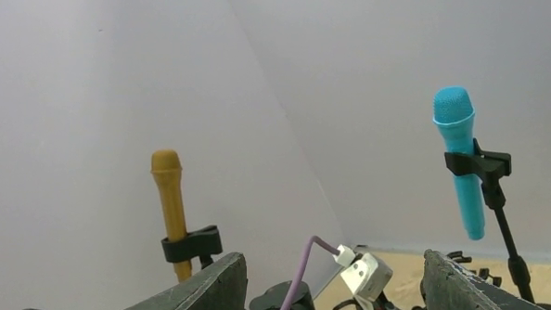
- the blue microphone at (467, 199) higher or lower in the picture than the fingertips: Higher.
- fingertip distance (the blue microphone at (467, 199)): 44.8 cm.
